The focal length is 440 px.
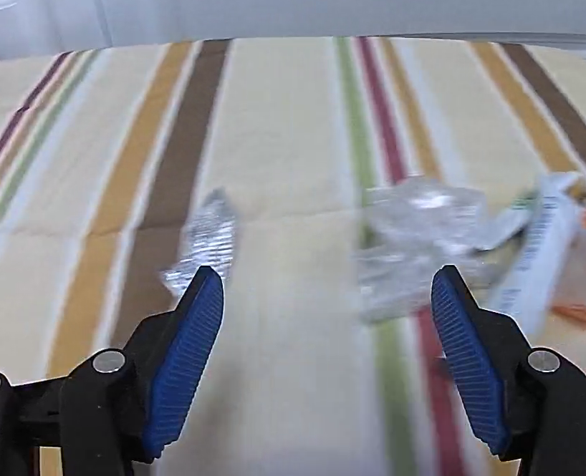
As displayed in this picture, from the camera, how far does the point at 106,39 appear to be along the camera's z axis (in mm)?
456

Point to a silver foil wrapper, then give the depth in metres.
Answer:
(205, 241), 0.220 metres

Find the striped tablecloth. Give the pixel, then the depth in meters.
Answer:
(40, 276), 0.226 meters

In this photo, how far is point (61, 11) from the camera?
1.345 ft

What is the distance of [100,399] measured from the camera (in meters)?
0.072

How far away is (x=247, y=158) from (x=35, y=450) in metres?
0.230

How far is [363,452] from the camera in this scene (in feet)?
0.547

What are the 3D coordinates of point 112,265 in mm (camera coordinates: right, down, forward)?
(-100, 18, 231)

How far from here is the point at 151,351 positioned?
8.9cm

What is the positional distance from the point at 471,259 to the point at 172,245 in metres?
0.156

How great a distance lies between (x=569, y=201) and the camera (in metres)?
0.193

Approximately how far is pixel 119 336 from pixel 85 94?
239mm

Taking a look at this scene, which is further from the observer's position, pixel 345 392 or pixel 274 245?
pixel 274 245

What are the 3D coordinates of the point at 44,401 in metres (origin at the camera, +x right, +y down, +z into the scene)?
(-0.051, 0.036, 0.077)

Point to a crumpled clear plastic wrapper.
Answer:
[410,233]

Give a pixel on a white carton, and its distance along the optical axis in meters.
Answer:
[539, 258], 0.177 meters

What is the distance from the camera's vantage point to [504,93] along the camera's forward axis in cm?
31.3

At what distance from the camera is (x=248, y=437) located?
0.571 feet

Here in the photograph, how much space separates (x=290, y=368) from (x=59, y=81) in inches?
13.46

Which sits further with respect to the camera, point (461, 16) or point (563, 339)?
point (461, 16)

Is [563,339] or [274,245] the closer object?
[563,339]
